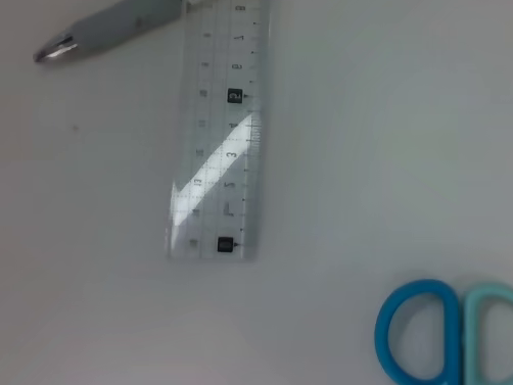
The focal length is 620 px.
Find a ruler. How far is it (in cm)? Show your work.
Position in the image: (215, 202)
Edge pixels: (183, 76), (262, 81)
Apparent span = sqrt((262 - 183)^2 + (81 - 76)^2) = 79 px
Actual span ≈ 2.8 cm
Depth = focal length * actual span / apparent span = 620 * 2.8 / 79 = 22.0 cm
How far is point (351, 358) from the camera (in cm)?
20.1
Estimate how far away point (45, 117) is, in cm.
21.8
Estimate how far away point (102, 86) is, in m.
0.219
